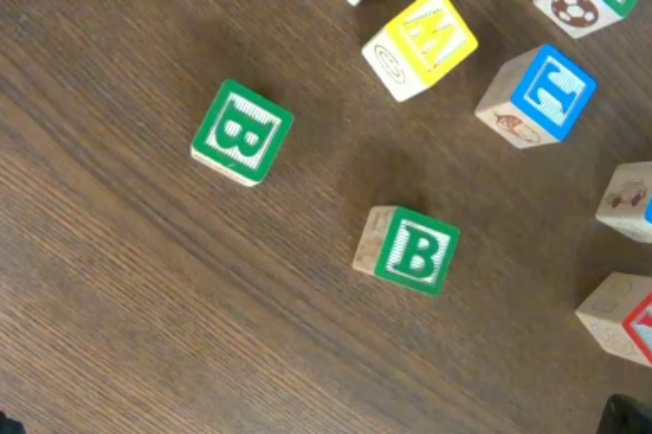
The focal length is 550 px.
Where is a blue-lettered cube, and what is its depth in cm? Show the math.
Location: (540, 93)
Edges: (501, 70), (571, 125)
Size in the image = √((571 - 501)² + (125 - 70)²) = 89 px
Actual size ≈ 3.9 cm
Distance = focal length · actual size / size in the image = 550 · 3.9 / 89 = 24.1 cm
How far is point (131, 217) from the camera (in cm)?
23.0
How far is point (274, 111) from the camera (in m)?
0.21
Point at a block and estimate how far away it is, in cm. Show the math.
Location: (424, 42)
Edges: (381, 78), (458, 15)
Size in the image = √((458 - 381)² + (78 - 15)²) = 99 px
Actual size ≈ 3.9 cm
Distance = focal length · actual size / size in the image = 550 · 3.9 / 99 = 21.7 cm
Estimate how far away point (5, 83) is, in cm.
21.8
